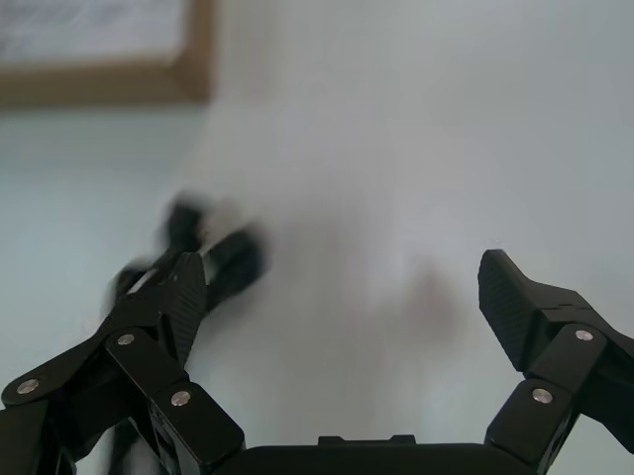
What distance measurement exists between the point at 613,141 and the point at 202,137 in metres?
0.347

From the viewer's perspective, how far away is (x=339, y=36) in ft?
1.245

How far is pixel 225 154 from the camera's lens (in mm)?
377

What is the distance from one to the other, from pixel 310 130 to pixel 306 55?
68mm

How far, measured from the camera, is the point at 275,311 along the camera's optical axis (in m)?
0.353

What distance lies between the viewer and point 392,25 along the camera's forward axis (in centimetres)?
37.7

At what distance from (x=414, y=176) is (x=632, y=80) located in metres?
0.197

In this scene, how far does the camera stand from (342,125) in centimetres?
37.1

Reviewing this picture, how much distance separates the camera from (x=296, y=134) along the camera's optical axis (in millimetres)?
373

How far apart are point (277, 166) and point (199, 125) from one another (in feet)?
0.269

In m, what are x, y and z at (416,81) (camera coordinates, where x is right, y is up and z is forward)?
(0.085, 0.134, 0.371)

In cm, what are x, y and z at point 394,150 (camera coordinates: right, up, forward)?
(6.6, 7.3, 36.6)

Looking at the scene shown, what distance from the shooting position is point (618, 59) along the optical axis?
360 mm

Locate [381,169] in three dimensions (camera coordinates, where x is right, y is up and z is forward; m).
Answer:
(0.055, 0.057, 0.365)

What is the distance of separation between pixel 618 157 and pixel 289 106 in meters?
0.277

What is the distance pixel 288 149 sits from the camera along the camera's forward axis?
371 mm

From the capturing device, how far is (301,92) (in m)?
0.376
